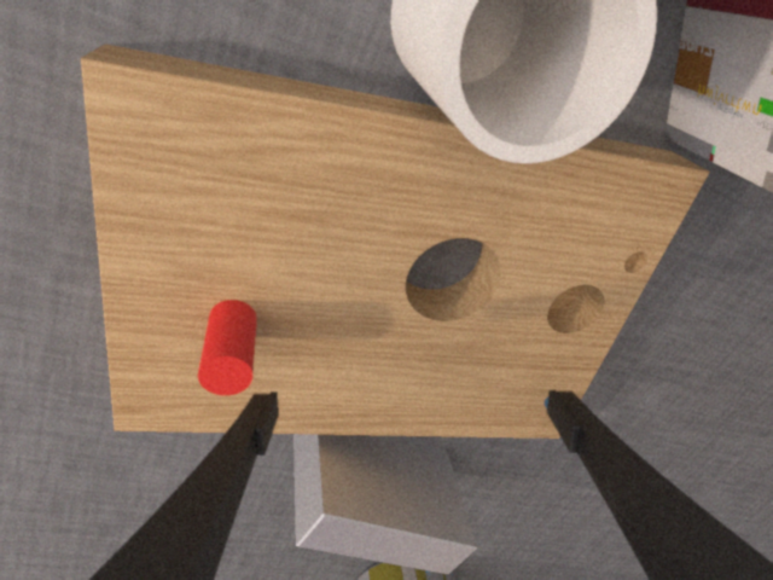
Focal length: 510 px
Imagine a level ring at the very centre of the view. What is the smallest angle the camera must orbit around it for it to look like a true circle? Approx. 35°.
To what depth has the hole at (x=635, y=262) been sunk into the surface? Approx. 6 mm.
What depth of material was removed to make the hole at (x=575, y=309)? Approx. 19 mm.
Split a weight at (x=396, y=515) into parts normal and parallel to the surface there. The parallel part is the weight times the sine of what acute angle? Approx. 90°.
